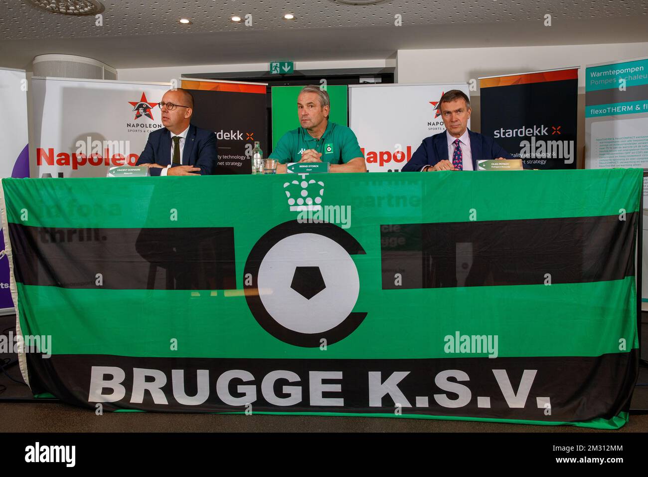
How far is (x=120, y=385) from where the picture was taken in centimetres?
197

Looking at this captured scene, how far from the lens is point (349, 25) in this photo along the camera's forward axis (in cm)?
452

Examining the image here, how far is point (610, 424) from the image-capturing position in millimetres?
1788

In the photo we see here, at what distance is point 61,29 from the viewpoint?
4.48 metres

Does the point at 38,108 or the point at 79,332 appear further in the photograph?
the point at 38,108

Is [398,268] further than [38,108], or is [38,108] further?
[38,108]

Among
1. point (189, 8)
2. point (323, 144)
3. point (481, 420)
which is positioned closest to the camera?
point (481, 420)

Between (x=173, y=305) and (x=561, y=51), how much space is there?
5.54m

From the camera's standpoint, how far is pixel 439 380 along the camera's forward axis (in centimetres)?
187

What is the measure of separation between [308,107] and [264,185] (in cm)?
100

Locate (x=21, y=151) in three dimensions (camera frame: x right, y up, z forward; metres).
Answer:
(-2.46, 0.70, 3.63)

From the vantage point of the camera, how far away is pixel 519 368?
1.84 meters

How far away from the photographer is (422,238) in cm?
189

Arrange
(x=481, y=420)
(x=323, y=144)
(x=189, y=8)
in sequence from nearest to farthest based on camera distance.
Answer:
(x=481, y=420) → (x=323, y=144) → (x=189, y=8)

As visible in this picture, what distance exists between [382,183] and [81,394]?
1.62 meters

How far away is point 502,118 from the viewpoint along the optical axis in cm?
455

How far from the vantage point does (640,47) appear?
17.4 ft

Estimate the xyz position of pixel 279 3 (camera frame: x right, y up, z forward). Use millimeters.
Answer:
(-390, 2078, 3953)

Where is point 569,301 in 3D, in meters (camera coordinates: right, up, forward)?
(1.01, -0.26, 1.84)

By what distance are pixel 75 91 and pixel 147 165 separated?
269cm

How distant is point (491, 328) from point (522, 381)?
25 cm

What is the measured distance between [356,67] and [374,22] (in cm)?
139

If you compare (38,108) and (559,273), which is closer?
(559,273)
